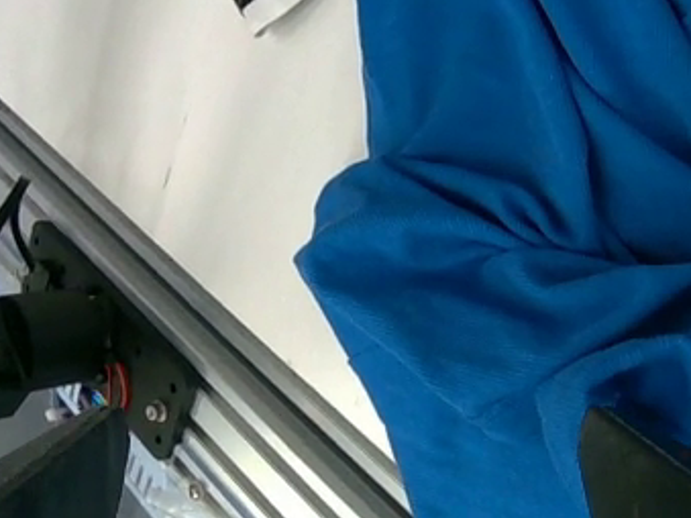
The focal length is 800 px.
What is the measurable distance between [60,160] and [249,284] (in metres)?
0.224

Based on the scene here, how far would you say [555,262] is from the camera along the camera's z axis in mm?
267

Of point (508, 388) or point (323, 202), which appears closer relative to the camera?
point (508, 388)

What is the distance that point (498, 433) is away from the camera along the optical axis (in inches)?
11.01

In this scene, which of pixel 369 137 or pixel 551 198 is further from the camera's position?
pixel 369 137

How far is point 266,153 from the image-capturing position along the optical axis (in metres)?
0.421

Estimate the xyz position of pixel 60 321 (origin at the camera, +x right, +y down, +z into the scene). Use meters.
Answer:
(-0.174, 0.038, 0.488)

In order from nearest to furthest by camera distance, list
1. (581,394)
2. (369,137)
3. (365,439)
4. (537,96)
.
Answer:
(581,394) < (537,96) < (369,137) < (365,439)

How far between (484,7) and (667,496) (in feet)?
0.770

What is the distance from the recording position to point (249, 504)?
44.8 centimetres

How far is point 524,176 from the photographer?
0.949ft

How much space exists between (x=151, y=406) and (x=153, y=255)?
94 millimetres

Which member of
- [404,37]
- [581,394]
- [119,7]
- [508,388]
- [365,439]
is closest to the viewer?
[581,394]

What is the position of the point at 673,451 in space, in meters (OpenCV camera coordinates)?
(0.048, 0.028, 0.113)

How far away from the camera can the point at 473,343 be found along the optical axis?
0.268m

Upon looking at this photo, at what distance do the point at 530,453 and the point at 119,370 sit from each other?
0.997 feet

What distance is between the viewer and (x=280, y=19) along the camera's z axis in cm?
40.7

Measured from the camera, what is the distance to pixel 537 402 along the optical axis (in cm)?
26.2

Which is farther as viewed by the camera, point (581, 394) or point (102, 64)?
point (102, 64)

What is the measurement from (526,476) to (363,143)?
16.7 centimetres

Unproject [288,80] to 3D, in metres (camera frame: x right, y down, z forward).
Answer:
(-0.028, -0.088, 0.406)

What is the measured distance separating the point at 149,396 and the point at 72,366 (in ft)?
0.168

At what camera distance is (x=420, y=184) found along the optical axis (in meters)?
0.307
